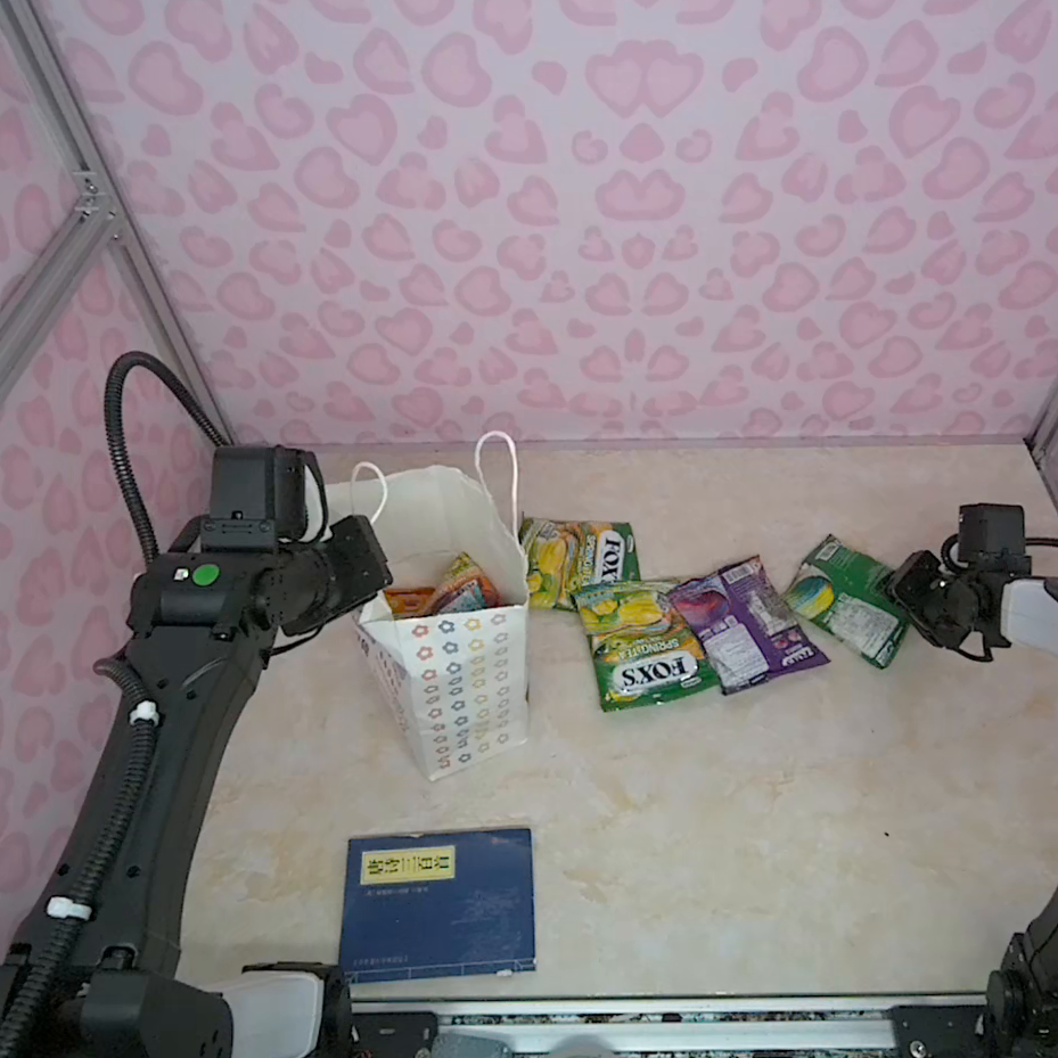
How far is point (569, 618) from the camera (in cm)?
104.0
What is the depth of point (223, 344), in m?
1.12
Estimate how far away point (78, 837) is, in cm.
42.5
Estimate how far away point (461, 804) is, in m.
0.90
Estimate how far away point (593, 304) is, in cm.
109.2
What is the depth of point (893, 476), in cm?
120.9
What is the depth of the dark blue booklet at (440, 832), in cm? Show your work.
Actual span ≈ 18.3 cm
Endpoints: (349, 836), (531, 829)
Apparent span = √((531 - 349)² + (836 - 829)²) = 182 px
Focal length ≈ 850 px
Distance from the camera = focal length × actual span / apparent span = 850 × 18.3 / 182 = 85.5 cm
